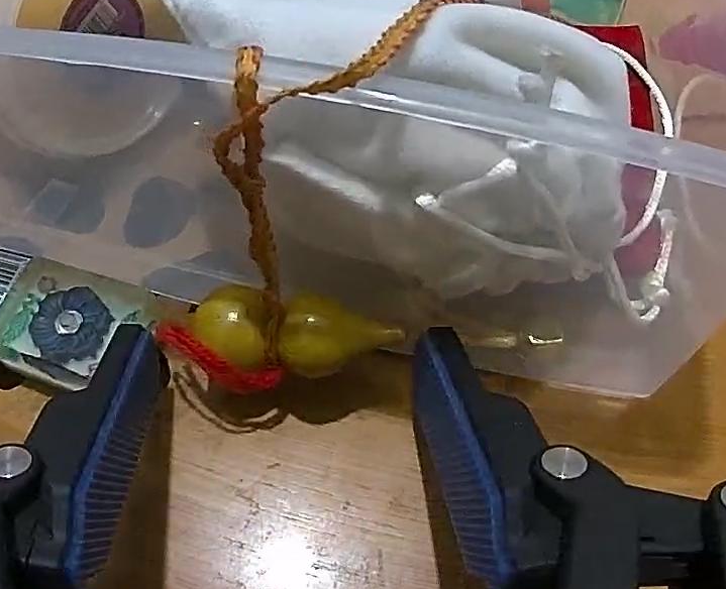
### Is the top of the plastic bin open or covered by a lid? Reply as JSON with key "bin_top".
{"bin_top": "open"}

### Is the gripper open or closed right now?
The gripper is open.

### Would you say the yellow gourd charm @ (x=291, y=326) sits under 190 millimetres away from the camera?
Yes.

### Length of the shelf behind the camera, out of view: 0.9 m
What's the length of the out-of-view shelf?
0.9 m

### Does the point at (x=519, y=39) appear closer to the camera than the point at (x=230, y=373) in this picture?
Yes.

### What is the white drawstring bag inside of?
a clear plastic bin

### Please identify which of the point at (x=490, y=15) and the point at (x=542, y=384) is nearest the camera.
point at (x=490, y=15)

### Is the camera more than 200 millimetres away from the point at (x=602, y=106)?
No.

